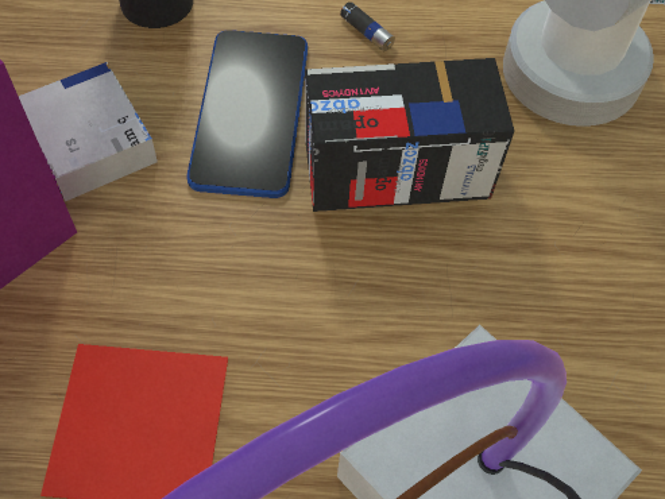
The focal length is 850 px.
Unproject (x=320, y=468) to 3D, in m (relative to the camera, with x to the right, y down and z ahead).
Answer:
(-0.007, 0.131, 0.511)

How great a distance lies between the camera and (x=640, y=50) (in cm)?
64.2

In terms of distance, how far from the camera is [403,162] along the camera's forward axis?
0.56 metres

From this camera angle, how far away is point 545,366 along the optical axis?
277mm

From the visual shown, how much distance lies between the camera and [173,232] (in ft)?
1.94

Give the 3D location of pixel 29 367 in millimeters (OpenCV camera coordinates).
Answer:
(-192, 75, 537)

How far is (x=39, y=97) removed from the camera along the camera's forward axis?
60.9 cm

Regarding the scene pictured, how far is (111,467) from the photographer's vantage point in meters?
0.51

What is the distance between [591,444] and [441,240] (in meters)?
0.18

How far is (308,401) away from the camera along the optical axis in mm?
532

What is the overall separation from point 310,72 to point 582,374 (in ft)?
0.86

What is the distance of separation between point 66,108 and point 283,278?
0.20 meters

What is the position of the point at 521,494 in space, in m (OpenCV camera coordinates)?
(0.100, 0.130, 0.455)

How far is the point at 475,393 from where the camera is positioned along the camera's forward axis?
19.01 inches

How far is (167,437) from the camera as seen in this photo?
1.689 feet
